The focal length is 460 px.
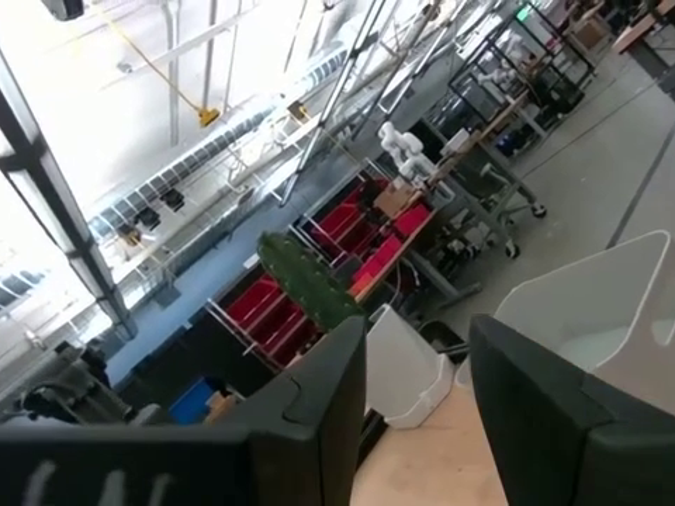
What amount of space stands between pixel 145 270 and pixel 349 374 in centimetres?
455.0

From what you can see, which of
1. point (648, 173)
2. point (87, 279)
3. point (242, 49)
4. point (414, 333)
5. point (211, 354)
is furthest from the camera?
point (211, 354)

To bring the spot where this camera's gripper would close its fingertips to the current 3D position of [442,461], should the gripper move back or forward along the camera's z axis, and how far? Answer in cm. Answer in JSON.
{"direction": "forward", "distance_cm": 37.9}

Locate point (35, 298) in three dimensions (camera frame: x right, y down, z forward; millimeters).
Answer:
(-2265, 345, 3584)

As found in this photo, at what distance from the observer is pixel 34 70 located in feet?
7.96

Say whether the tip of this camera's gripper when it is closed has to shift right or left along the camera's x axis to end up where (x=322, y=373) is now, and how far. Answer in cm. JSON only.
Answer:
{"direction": "left", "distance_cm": 2.1}

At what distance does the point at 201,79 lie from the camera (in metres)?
3.53

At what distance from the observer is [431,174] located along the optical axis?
3.63 metres

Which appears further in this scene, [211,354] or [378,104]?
[378,104]

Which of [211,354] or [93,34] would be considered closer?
[93,34]

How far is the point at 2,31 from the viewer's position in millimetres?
2153

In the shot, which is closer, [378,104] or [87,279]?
[87,279]

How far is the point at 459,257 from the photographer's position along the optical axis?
179.87 inches

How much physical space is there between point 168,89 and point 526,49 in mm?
4249

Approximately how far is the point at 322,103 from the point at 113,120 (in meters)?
2.25

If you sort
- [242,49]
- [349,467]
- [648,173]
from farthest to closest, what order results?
[242,49]
[648,173]
[349,467]

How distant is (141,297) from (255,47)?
2405 mm

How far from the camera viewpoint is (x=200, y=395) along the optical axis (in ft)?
9.16

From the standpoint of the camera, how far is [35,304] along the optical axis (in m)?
3.62

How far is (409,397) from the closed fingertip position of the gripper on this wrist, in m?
0.53

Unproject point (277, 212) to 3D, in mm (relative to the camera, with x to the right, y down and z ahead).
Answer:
(-612, -416, 4809)

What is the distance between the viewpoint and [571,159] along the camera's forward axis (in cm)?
437.5

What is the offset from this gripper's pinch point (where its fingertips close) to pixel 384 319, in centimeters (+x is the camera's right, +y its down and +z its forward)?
(4.6, 7.1, 50.6)

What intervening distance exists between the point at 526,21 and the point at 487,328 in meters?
6.25

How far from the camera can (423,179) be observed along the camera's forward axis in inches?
143.80

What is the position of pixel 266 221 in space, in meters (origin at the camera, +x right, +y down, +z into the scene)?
(-0.722, -0.325, 4.772)

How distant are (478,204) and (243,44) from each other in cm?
222.4
